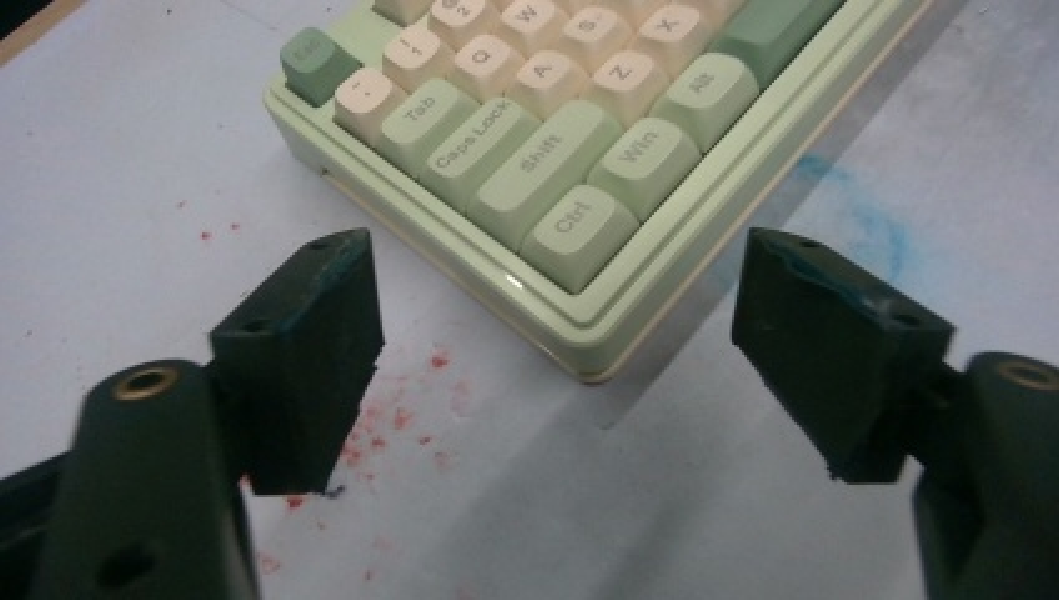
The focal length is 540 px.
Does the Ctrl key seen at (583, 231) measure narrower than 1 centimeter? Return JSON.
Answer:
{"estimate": false}
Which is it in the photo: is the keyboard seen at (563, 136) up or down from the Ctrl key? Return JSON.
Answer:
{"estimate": "up"}
